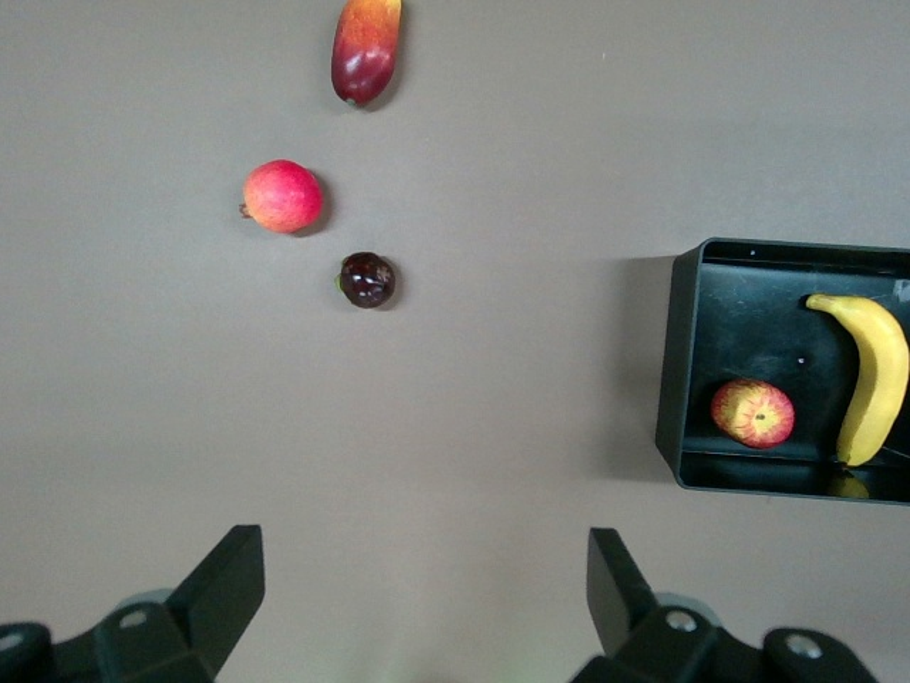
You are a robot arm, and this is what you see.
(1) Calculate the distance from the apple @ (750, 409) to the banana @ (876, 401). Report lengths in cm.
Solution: 14.6 centimetres
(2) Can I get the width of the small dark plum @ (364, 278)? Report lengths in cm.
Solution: 6.3 centimetres
